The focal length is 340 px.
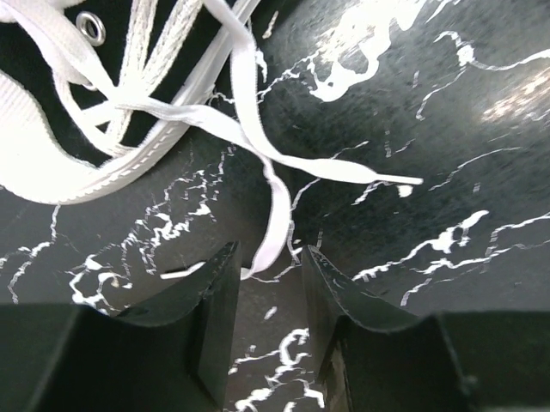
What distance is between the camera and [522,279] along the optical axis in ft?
0.501

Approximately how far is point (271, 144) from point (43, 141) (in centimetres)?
9.1

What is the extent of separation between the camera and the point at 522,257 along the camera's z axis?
14.9 cm

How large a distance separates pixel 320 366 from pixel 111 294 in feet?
0.505

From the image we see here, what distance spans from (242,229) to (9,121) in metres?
0.107

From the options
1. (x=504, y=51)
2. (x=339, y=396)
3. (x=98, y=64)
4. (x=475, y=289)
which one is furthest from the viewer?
(x=475, y=289)

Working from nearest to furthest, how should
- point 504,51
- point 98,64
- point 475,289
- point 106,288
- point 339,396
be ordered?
point 339,396
point 98,64
point 504,51
point 475,289
point 106,288

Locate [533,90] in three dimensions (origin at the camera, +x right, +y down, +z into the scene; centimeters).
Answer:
(10.0, -4.6, 12.8)

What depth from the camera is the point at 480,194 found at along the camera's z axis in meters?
0.144

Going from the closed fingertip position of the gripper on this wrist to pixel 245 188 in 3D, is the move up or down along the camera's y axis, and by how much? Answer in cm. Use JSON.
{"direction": "up", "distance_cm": 2.9}

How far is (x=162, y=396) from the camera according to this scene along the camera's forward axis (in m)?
0.063

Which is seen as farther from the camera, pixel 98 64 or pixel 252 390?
pixel 252 390

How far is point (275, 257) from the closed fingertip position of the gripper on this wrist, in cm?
2.0

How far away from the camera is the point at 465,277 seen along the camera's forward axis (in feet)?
0.516

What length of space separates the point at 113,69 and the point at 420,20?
11.3 cm

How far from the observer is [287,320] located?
18.3 centimetres

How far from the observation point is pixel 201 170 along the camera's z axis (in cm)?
16.4

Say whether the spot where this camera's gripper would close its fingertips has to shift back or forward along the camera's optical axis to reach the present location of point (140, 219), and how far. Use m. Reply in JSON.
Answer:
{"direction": "forward", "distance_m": 0.030}

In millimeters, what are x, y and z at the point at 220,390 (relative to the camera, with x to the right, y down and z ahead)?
(-20, 64, 117)

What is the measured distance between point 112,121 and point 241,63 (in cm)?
5.2

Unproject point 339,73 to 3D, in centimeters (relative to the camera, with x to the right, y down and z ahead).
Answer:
(2.6, -5.7, 13.9)

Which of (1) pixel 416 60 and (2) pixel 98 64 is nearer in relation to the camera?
(2) pixel 98 64

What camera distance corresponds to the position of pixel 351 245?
0.163 meters

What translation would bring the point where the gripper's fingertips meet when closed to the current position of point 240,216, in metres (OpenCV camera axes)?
(-0.016, -0.015, 0.019)

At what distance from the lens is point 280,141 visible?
0.152 meters

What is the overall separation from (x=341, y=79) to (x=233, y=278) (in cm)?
9.4

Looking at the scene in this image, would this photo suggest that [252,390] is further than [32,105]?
Yes
